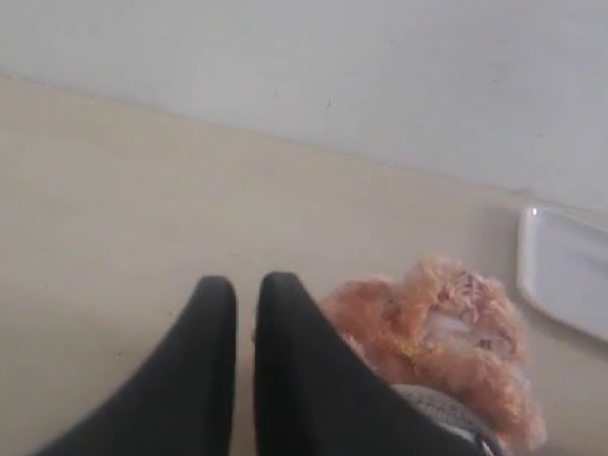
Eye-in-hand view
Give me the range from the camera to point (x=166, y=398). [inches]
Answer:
3.2 in or so.
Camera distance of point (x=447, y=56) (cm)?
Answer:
It's 68.0 cm away.
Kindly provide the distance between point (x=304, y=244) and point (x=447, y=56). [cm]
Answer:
Approximately 24.9 cm.
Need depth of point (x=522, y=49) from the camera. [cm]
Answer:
68.2 cm.
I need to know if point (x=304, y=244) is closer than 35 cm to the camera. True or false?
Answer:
false
